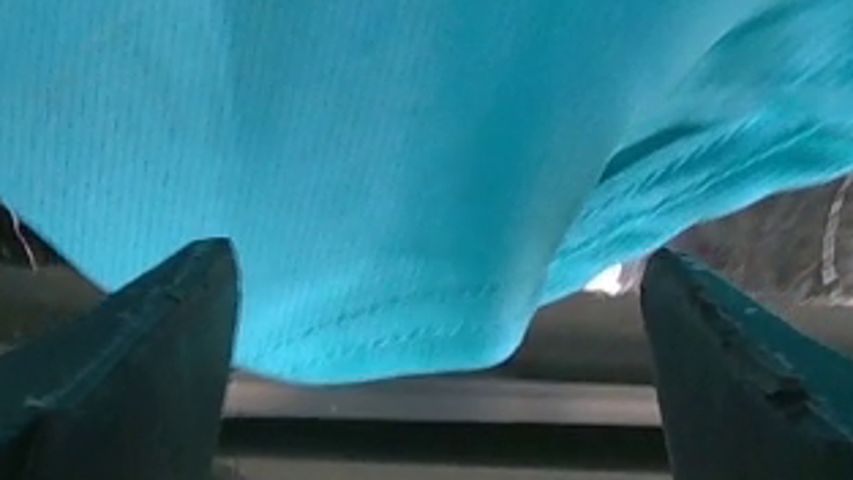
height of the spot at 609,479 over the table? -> Approx. 0.0 cm.
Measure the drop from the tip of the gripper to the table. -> Approx. 1.7 cm.
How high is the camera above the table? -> Approx. 13.1 cm.
